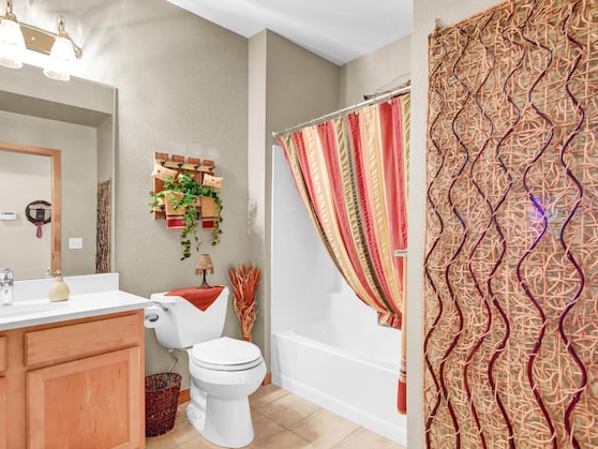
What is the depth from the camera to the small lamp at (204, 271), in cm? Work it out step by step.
Edges: (204, 253), (204, 287)
True span parallel to the image plane ≈ 22.7 cm
Apparent span = 287 - 253 = 34 px
Focal length ≈ 370 px
Distance = focal length * true span / apparent span = 370 * 22.7 / 34 = 247.0 cm
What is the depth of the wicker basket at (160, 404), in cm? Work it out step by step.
Edges: (162, 372), (162, 435)
True span parallel to the image plane ≈ 36.1 cm
Apparent span = 435 - 372 = 63 px
Distance = focal length * true span / apparent span = 370 * 36.1 / 63 = 212.0 cm
